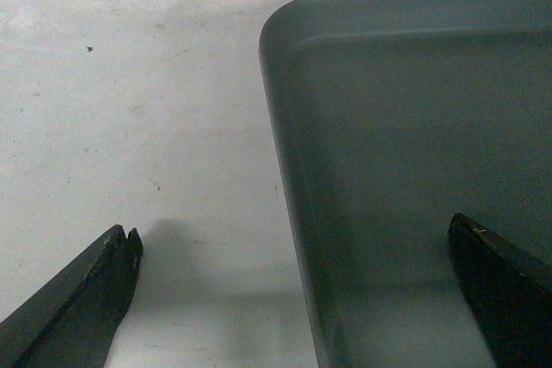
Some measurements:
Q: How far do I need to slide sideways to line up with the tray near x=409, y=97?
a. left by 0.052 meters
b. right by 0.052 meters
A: b
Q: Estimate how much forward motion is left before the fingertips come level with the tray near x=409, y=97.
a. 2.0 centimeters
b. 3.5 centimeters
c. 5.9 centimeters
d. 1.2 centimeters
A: c
